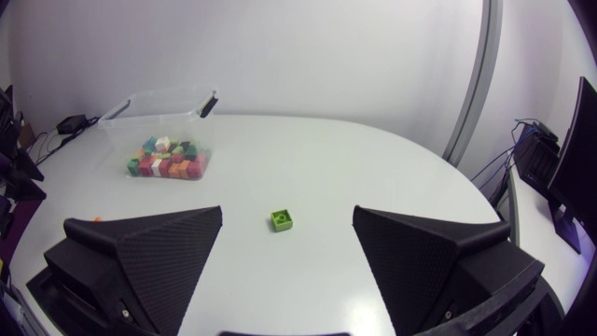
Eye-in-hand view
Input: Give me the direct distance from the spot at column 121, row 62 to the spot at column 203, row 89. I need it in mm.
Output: 564
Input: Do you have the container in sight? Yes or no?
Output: Yes
